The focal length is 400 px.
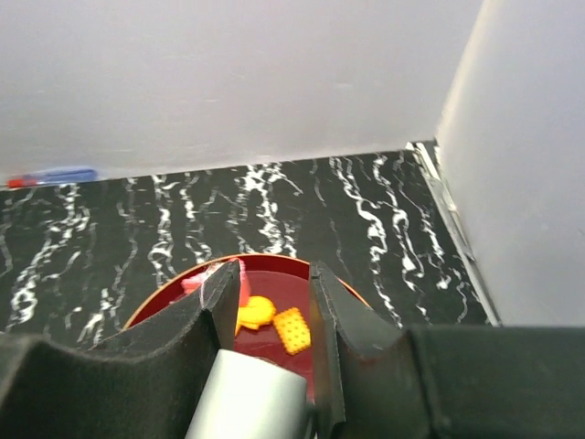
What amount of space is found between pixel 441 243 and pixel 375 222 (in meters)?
0.092

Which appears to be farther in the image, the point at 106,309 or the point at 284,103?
the point at 284,103

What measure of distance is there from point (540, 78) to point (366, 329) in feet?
1.395

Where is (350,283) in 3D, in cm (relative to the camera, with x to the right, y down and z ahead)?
(7.1, 7.8, 48.7)

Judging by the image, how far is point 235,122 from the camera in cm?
54.7

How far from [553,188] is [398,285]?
196 mm

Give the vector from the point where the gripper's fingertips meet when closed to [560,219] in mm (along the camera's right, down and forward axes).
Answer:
(273, -19, 240)

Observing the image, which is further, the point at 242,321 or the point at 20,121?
the point at 20,121

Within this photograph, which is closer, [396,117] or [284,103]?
[284,103]

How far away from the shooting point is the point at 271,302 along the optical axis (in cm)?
44.5

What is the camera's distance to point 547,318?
419 mm

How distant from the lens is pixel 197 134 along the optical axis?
0.552 metres

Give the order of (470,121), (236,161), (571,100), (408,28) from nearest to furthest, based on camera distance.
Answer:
1. (571,100)
2. (408,28)
3. (470,121)
4. (236,161)

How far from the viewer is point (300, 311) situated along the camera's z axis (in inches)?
18.06

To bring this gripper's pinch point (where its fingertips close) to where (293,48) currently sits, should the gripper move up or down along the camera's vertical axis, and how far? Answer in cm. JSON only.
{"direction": "up", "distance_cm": 22.7}

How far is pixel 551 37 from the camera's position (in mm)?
377

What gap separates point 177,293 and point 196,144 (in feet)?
0.715

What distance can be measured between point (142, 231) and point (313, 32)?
329 millimetres

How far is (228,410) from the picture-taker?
0.083 m

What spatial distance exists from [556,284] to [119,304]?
0.477 metres

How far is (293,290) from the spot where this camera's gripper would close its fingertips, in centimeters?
33.2

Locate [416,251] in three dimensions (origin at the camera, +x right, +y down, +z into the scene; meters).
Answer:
(0.162, 0.041, 0.518)

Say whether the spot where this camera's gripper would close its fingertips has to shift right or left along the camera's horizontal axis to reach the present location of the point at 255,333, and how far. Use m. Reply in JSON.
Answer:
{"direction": "left", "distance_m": 0.034}

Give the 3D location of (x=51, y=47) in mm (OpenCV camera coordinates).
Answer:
(-267, -191, 438)

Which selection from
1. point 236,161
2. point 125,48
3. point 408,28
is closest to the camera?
point 125,48

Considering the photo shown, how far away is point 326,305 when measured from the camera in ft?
0.320

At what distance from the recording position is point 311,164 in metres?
0.598
